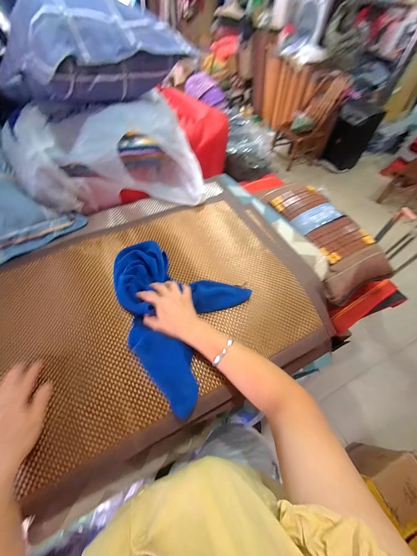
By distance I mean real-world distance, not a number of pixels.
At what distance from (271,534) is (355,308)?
68.5cm

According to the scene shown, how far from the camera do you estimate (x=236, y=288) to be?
1.515 ft

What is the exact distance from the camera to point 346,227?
0.67m

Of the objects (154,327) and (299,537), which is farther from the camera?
(154,327)

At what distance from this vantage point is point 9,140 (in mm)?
574

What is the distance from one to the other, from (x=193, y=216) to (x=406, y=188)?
8.269ft

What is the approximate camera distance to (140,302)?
16.36 inches

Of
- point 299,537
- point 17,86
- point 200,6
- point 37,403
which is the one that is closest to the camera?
point 299,537

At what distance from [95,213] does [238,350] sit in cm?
59.9

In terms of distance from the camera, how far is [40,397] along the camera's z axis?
0.34m

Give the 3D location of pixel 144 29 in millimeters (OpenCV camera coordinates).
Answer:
(-148, -577, 490)

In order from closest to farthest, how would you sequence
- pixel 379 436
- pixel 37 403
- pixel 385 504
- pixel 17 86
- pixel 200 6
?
pixel 37 403 → pixel 17 86 → pixel 385 504 → pixel 200 6 → pixel 379 436

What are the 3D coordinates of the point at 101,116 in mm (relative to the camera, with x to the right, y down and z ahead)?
(-275, -414, 541)

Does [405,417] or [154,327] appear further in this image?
[405,417]

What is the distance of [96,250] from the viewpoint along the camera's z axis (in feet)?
1.78

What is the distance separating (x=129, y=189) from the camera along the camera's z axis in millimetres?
620

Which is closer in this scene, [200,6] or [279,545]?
[279,545]

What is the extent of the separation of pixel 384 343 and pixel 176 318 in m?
1.62

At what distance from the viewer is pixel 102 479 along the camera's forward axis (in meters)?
0.43

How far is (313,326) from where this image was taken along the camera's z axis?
0.47 metres

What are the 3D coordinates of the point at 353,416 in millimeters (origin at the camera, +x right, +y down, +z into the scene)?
(866, 830, 1264)

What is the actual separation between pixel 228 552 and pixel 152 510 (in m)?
0.11

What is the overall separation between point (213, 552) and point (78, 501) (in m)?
0.38
